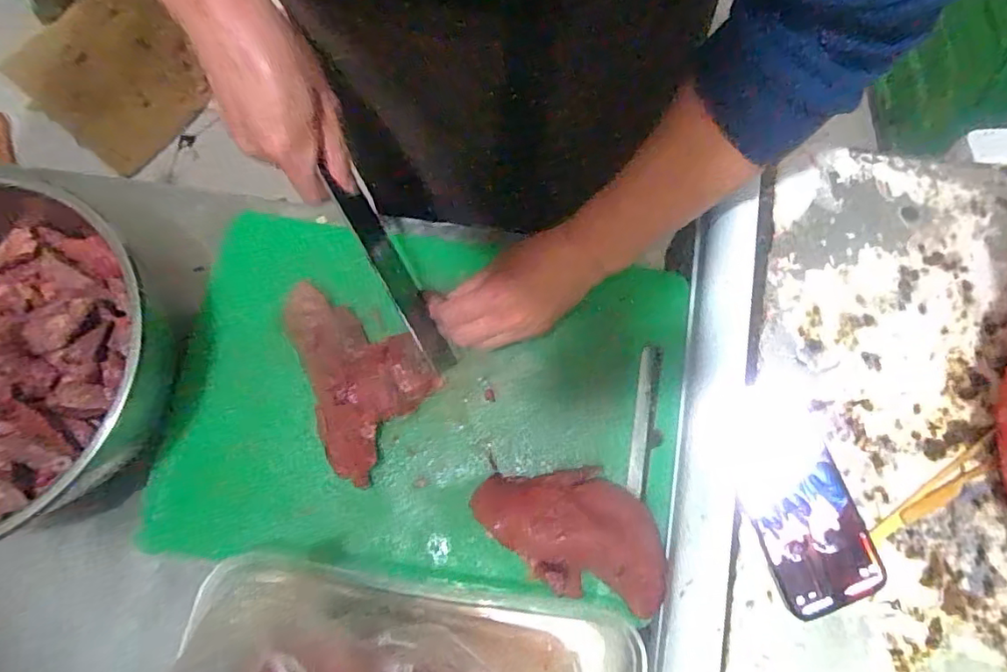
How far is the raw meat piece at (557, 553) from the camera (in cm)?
47.9
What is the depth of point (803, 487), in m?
0.431
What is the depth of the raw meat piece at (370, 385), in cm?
51.3
